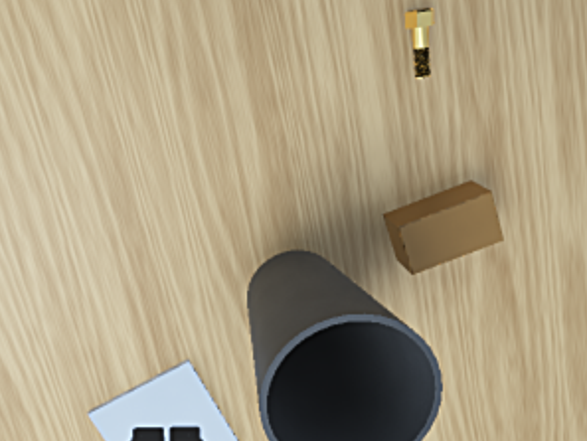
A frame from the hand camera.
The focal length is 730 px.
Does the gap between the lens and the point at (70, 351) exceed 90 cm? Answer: Nope
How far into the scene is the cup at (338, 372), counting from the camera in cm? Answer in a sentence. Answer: Looking through the camera, the cup at (338, 372) is about 37.3 cm away.
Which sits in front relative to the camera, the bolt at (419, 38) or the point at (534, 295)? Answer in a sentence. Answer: Checking the bolt at (419, 38) against the point at (534, 295), the one with less depth is the bolt at (419, 38).
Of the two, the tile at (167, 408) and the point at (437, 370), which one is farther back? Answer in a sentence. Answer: From the camera's viewpoint, the farther of the tile at (167, 408) and the point at (437, 370) is the tile at (167, 408).
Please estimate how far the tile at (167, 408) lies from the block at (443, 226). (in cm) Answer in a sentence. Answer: As the crow flies, the tile at (167, 408) to the block at (443, 226) is 18.0 cm.
